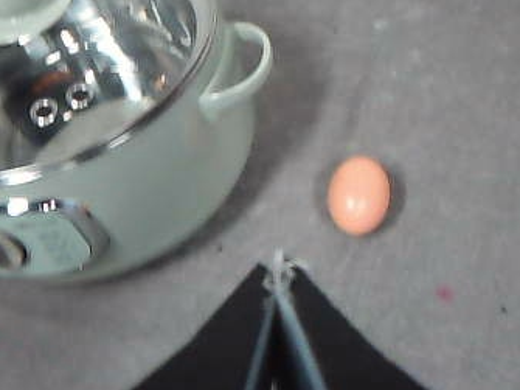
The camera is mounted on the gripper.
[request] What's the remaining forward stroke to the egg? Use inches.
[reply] 12.1 in
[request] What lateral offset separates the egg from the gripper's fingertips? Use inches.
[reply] 2.1 in to the right
